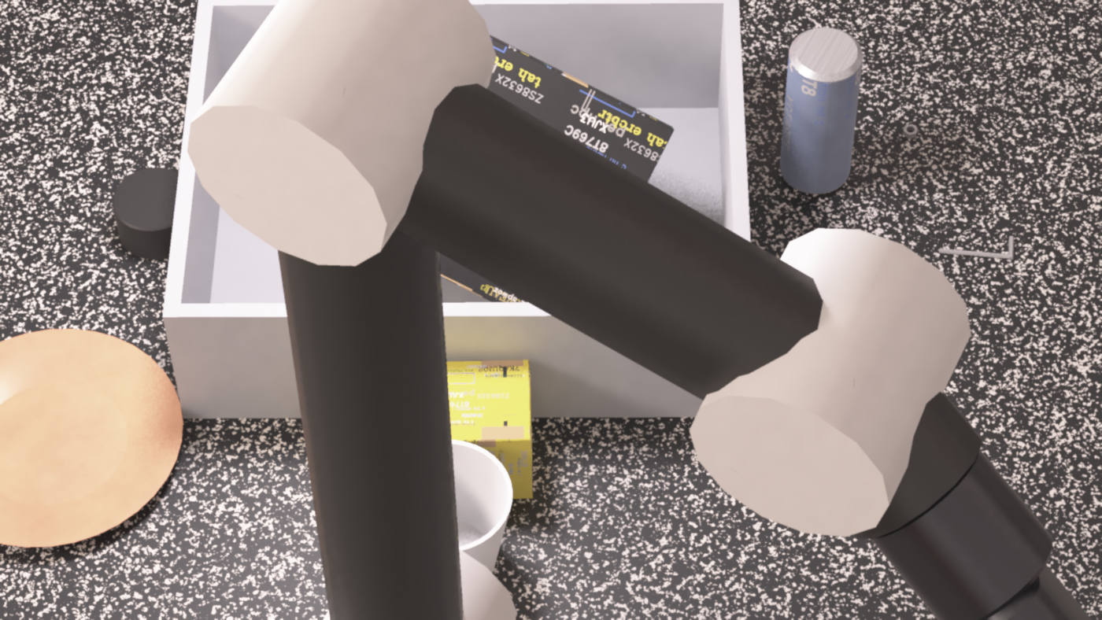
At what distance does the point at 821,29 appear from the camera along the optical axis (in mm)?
2017

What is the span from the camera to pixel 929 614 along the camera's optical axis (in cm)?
187.5

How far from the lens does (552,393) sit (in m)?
1.953

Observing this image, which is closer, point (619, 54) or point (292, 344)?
point (292, 344)

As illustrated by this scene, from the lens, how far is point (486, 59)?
132.3cm

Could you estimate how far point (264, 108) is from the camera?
1246 mm

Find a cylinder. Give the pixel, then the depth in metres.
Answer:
(146,212), 2.047 metres

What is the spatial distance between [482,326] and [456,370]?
1.61 inches

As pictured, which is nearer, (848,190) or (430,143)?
(430,143)

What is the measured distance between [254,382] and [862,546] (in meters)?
0.437

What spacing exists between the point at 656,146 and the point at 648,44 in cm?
14.9

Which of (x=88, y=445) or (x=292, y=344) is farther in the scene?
(x=88, y=445)

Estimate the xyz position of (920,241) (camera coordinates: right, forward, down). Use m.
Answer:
(0.275, 2.068, -0.051)

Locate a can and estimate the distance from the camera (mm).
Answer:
(820, 109), 2016 mm

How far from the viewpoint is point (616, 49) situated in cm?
209.5

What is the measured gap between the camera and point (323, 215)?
128.8 centimetres

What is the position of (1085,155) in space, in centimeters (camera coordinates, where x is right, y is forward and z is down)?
(40.7, 211.7, -11.8)

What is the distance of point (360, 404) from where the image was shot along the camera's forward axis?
144.3 centimetres

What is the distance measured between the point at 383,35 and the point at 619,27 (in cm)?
81.2
